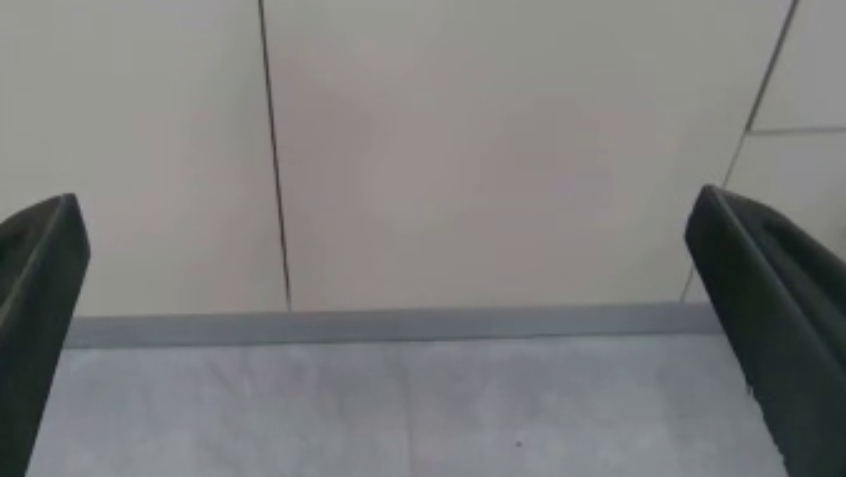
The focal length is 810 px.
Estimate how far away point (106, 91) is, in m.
0.67
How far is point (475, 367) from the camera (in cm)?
94.6
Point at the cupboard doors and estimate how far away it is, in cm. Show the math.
Pixel: (538, 18)
Opposite edges: (272, 50), (771, 50)
Span in pixels = 771 - 272 = 499 px
Actual span ≈ 41.1 cm
Depth = focal length * actual span / span in pixels = 810 * 41.1 / 499 = 66.7 cm
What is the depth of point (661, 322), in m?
0.96
